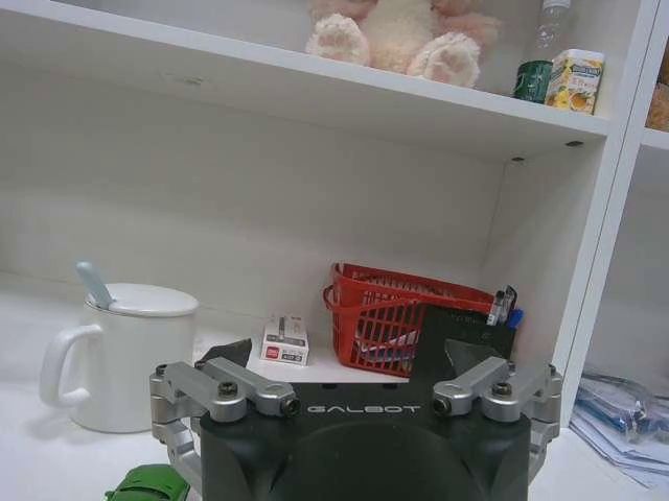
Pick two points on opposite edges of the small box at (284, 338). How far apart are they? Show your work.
Actual size ≈ 5.6 cm
Edges: (264, 336), (307, 342)
Size in the image = √((307 − 264)² + (342 − 336)²) = 43 px
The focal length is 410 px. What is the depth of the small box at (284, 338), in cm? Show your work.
Depth = focal length × actual size / size in the image = 410 × 5.6 / 43 = 53.4 cm
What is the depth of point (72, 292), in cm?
61.7
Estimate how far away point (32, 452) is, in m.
0.265
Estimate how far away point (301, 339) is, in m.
0.532
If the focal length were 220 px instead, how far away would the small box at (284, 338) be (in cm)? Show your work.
Depth = focal length × actual size / size in the image = 220 × 5.6 / 43 = 28.7 cm
